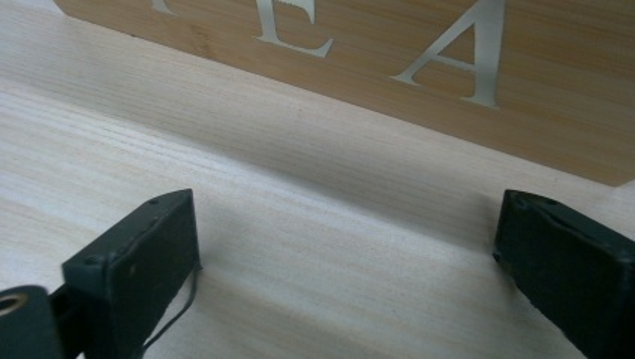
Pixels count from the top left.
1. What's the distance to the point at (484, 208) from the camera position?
10 cm
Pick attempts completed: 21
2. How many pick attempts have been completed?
21 pick attempts have been completed.
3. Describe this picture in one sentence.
Two black gripper fingers are held open over a pale wood-grain surface, with a wooden object bearing large light-coloured letters at the top.
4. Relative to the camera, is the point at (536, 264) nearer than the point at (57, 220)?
yes
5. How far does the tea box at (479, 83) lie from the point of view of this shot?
9 cm
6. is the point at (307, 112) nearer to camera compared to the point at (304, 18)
no
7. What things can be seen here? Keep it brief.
Two black gripper fingers, a lettered wooden object, a thin dark cable, a pale wood-grain surface
